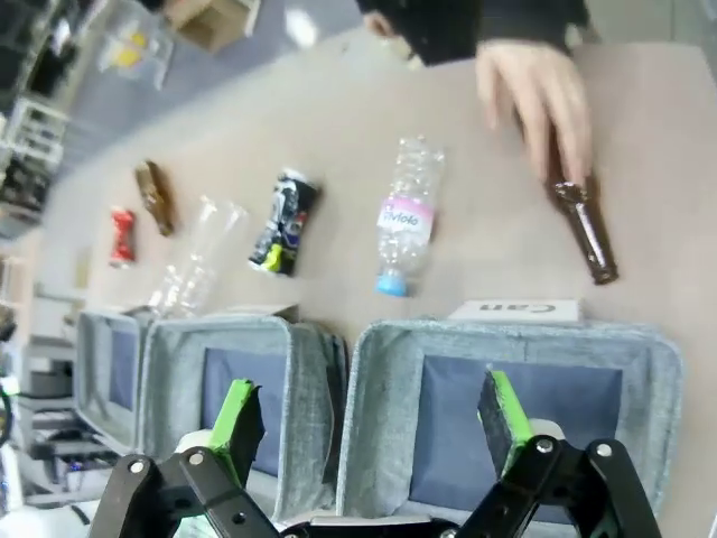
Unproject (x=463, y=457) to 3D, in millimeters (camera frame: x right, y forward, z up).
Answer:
(106, 374, -184)

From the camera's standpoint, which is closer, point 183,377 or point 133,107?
point 183,377

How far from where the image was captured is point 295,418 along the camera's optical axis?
0.38 metres

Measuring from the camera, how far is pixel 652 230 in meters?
0.32

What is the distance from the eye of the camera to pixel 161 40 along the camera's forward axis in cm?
257.9

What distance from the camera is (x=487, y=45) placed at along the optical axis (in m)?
0.32

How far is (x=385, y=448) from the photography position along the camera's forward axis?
1.337 ft

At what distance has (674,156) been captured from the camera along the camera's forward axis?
0.31 m

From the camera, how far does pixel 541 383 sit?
1.143 ft

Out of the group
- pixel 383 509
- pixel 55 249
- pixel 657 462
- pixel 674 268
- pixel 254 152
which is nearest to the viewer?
pixel 657 462

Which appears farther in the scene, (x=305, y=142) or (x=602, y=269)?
(x=305, y=142)

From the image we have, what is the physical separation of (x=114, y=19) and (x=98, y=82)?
0.72 m

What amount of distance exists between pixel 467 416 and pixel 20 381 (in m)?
2.24

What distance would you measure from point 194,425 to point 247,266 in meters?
0.26

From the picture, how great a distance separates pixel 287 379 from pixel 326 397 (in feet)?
0.19

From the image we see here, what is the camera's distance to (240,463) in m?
0.11

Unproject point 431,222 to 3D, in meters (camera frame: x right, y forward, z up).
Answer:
(0.075, 0.413, 0.056)

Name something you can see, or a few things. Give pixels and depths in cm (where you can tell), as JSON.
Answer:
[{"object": "black can", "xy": [285, 222], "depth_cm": 49.2}, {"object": "basket", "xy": [504, 335]}, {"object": "red can", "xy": [120, 235], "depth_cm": 72.4}]
